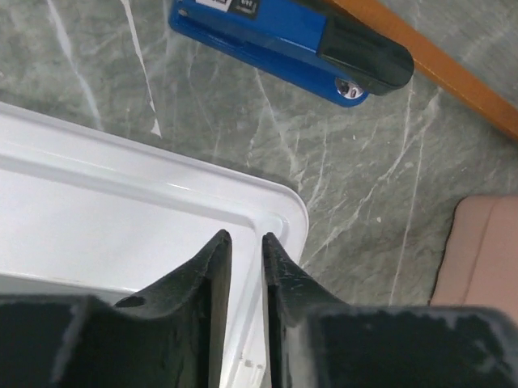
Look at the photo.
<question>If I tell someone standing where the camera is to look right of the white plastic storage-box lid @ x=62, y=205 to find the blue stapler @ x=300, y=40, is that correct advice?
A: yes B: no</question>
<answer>A</answer>
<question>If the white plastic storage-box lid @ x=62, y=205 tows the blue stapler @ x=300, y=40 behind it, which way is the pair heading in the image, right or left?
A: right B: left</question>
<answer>B</answer>
